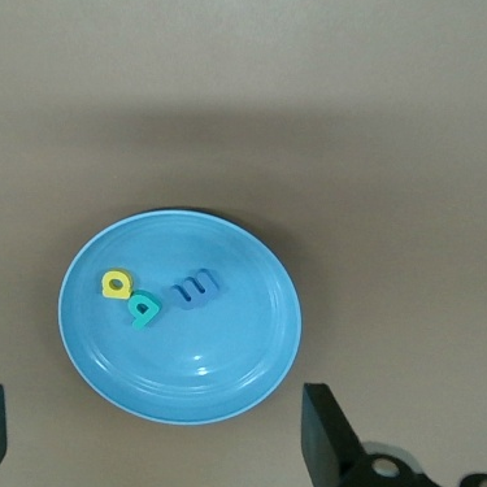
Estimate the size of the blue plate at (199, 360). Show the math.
Real span ~ 19.4 cm
Edge pixels: (60, 317), (300, 317)
Apparent span = 300 - 60 = 240 px
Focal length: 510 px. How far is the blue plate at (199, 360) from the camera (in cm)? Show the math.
Distance = focal length * real span / apparent span = 510 * 19.4 / 240 = 41.2 cm
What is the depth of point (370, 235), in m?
0.395
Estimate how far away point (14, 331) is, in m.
0.452
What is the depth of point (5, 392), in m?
0.475
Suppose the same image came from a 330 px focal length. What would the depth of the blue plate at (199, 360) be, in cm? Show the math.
Distance = focal length * real span / apparent span = 330 * 19.4 / 240 = 26.7 cm
